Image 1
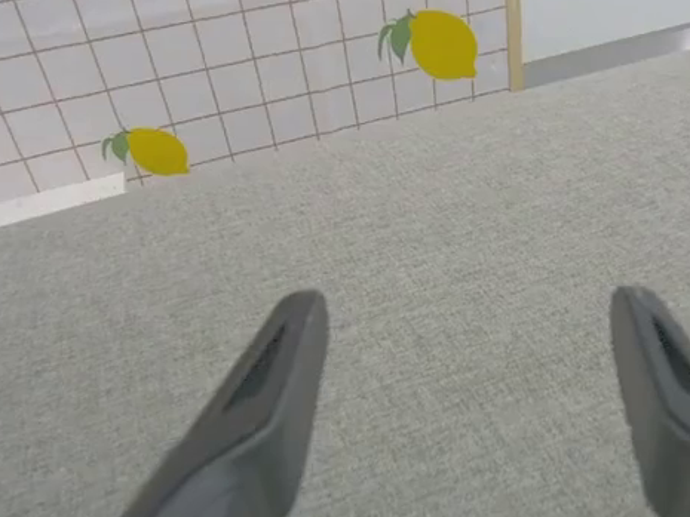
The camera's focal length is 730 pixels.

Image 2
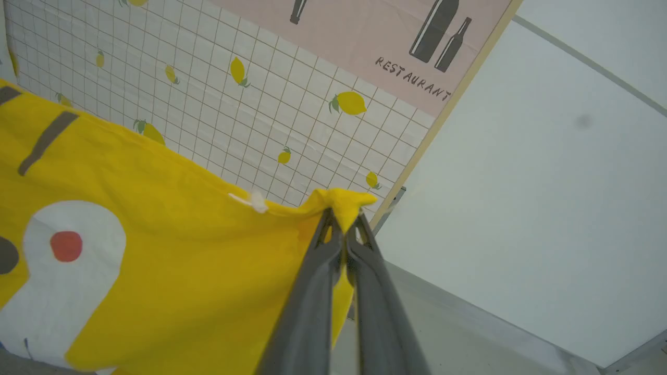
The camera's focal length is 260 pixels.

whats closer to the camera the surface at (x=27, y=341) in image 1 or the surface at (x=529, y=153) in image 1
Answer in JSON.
{"value": "surface at (x=27, y=341) in image 1"}
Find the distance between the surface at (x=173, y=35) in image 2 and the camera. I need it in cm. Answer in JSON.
{"value_cm": 61.5}
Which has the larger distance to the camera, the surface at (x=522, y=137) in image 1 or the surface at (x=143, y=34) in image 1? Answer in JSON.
{"value": "surface at (x=143, y=34) in image 1"}
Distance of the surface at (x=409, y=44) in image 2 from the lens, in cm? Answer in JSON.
{"value_cm": 52.4}
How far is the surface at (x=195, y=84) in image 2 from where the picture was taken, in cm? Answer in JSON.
{"value_cm": 65.5}
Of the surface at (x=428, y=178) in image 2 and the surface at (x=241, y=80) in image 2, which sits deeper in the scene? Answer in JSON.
{"value": "surface at (x=428, y=178) in image 2"}
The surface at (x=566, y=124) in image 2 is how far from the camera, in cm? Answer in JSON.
{"value_cm": 67.1}
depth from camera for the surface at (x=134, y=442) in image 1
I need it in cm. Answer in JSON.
{"value_cm": 17.6}
